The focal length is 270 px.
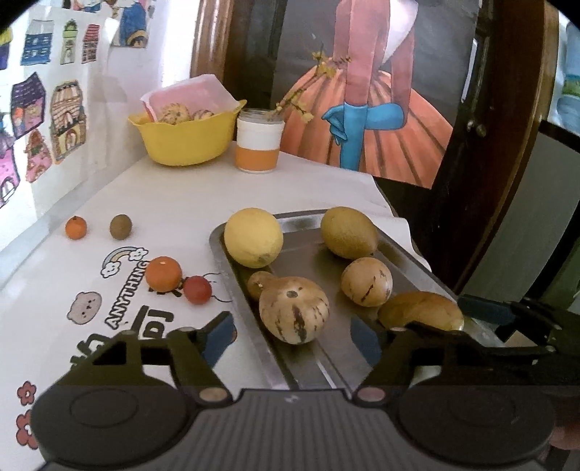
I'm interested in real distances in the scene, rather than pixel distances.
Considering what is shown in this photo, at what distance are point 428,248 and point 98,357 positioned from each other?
3.692 ft

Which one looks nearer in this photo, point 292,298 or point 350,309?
point 292,298

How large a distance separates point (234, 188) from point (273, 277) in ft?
0.74

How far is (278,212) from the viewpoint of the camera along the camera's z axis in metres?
0.36

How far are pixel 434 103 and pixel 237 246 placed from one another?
805 mm

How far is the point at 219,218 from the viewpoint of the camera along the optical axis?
0.33 meters

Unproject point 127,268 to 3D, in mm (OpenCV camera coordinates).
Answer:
(-162, 16, 229)

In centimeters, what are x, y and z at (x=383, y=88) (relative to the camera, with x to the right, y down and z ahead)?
(27.0, -48.1, 65.2)

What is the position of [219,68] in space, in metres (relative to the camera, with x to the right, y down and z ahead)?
(-0.153, -0.388, 0.456)

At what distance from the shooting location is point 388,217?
383 mm

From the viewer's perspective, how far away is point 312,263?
27.9 centimetres

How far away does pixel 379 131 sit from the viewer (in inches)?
28.97

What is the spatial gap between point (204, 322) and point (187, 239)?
11.6cm

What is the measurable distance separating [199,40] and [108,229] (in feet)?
1.44

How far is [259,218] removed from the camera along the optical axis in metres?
0.24

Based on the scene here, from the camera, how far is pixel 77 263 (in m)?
0.22

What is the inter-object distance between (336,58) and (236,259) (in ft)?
2.25

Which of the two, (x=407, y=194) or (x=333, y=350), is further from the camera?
(x=407, y=194)

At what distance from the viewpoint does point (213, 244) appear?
0.868ft

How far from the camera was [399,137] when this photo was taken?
0.74m

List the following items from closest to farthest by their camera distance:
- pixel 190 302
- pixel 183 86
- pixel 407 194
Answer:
pixel 190 302 < pixel 183 86 < pixel 407 194

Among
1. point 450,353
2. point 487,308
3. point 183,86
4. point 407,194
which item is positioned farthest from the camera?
point 407,194

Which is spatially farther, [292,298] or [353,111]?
[353,111]
